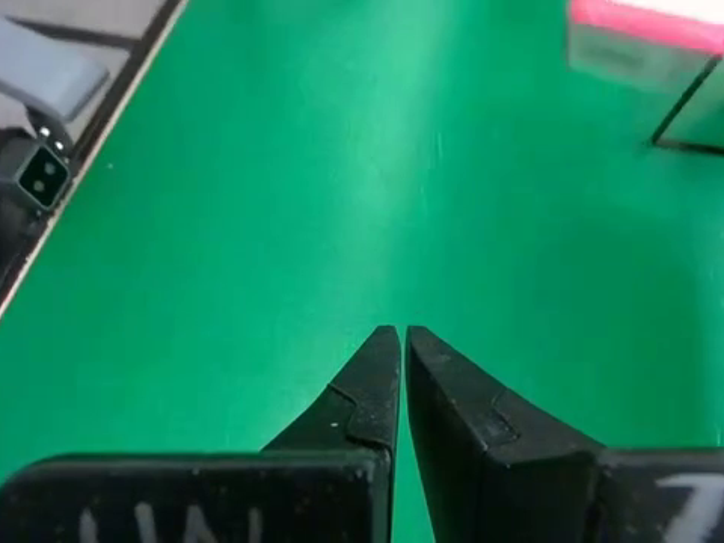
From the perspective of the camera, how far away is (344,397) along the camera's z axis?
7.2cm

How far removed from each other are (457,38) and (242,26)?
0.237m

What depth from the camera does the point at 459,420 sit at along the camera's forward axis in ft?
0.217

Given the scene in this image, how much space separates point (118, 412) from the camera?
35.2 centimetres

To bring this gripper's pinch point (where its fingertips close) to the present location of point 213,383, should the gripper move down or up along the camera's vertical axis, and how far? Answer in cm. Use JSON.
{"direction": "down", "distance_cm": 6.5}

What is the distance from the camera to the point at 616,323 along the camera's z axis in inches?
15.14

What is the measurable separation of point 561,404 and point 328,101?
1.137 feet

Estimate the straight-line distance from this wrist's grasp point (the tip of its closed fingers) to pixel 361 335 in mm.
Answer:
272

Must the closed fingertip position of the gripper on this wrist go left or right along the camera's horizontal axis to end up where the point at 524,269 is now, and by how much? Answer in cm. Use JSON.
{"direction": "right", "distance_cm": 12.2}

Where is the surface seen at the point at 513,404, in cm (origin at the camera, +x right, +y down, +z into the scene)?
(2.2, 1.9, 7.0)

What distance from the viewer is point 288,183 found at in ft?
1.451

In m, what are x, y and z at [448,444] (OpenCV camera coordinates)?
(0.013, 0.025, 0.071)

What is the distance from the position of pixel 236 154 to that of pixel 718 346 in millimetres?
435

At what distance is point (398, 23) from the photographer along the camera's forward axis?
1.773 ft

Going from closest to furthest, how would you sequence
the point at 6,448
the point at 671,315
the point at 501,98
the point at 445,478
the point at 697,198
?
the point at 445,478, the point at 6,448, the point at 671,315, the point at 697,198, the point at 501,98

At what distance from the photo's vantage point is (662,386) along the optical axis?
363 millimetres

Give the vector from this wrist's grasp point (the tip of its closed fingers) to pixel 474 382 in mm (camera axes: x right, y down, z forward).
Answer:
(6, -1, -32)

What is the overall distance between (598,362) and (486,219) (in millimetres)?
145

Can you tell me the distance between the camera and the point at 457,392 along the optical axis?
7.3cm

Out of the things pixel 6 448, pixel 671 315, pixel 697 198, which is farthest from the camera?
pixel 697 198

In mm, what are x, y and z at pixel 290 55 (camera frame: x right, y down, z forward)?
(-76, -229, 518)

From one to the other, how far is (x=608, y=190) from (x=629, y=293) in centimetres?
10.1

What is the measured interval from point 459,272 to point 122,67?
0.406 metres

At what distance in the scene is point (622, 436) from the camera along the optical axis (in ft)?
1.136

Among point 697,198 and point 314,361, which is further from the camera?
point 697,198

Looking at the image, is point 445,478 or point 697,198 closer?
point 445,478
